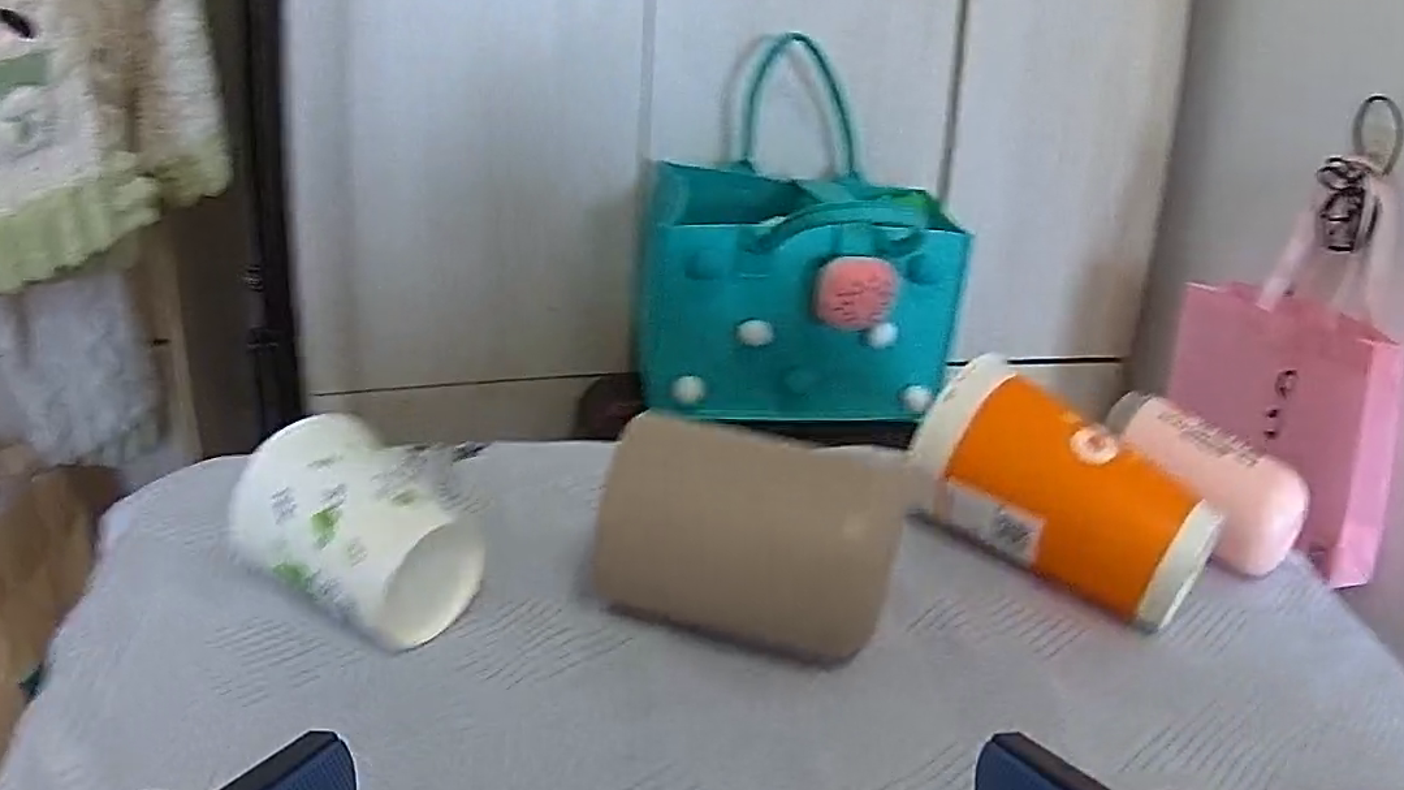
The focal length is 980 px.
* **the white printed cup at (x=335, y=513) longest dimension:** 0.102 metres
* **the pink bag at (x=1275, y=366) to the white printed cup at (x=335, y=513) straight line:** 0.956 metres
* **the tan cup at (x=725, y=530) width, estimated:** 0.105 metres
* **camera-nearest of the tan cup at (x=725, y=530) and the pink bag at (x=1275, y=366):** The tan cup
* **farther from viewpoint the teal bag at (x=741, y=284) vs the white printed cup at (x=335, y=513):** The teal bag
